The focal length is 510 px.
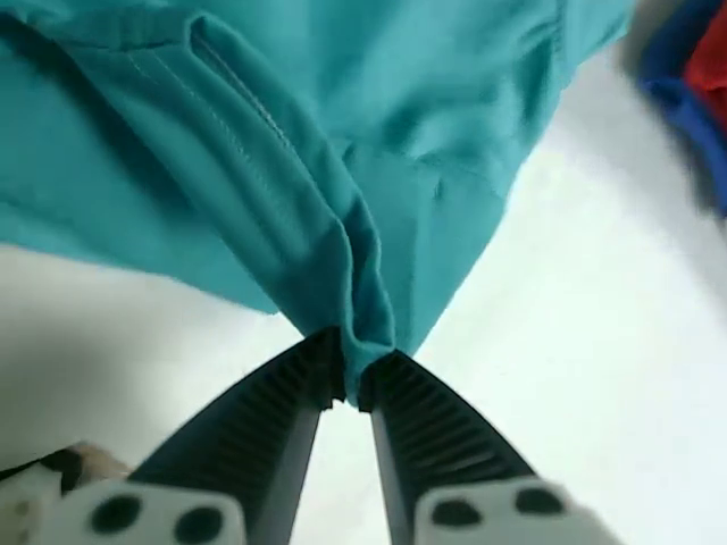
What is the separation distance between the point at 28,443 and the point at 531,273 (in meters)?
0.195

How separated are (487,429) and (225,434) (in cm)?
4.7

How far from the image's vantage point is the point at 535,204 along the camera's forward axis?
0.675 feet

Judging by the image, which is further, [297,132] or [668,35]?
[668,35]

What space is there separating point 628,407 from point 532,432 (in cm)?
4.8

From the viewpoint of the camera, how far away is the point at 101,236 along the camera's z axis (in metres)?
0.155

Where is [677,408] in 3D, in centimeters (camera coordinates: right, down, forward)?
(14.9, 6.7, 24.1)

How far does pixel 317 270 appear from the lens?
14.1 cm

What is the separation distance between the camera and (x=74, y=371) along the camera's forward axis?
17.7 centimetres

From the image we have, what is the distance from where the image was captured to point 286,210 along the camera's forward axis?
14.1 cm

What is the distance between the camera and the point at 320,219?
0.141m

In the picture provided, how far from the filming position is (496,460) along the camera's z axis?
0.284 feet

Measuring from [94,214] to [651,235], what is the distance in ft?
0.701

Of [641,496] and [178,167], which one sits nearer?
[178,167]

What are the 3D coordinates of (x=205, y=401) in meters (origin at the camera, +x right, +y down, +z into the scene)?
(-0.056, 0.050, 0.190)

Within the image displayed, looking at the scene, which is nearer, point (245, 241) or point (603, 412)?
point (245, 241)

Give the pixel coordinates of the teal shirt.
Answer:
(341, 148)

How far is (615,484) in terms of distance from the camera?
0.241 metres
